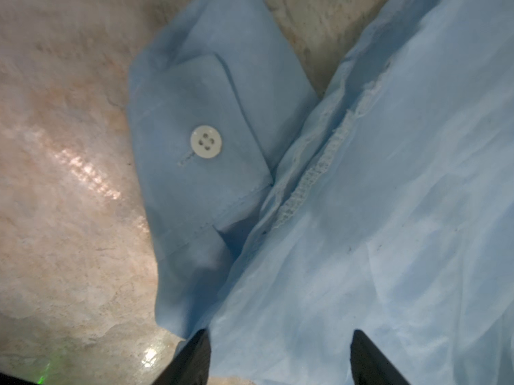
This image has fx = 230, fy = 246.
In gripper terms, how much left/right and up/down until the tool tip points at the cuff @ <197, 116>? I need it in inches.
1.3 in to the left and 3.0 in up in the gripper frame.

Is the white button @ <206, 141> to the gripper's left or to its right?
Looks like left.

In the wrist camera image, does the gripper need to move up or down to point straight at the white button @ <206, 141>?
Up, in the image.

